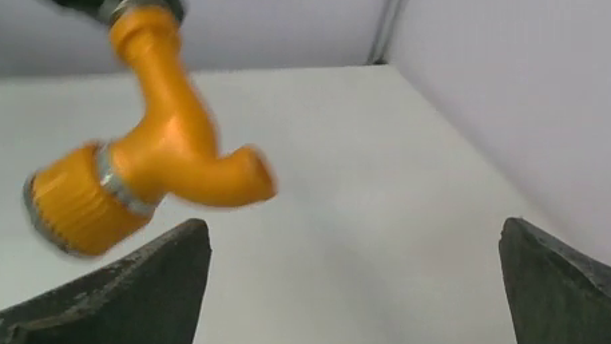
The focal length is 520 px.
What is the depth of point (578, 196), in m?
0.741
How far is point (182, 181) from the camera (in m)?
0.179
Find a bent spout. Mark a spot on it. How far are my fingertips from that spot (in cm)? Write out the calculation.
Where the fingertips would meet: pixel (354, 229), depth: about 14.9 cm
Bent spout: pixel (99, 193), depth: about 17.8 cm
Forward = object depth - fingertip depth = 17.8 - 14.9 = 2.9 cm
Right of the fingertips: about -8.8 cm
Down from the fingertips: about -0.9 cm
Straight-line distance = sqrt(forward^2 + right^2 + down^2) = sqrt(2.9^2 + (-8.8)^2 + (-0.9)^2) = 9.3 cm
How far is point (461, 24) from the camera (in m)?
0.875
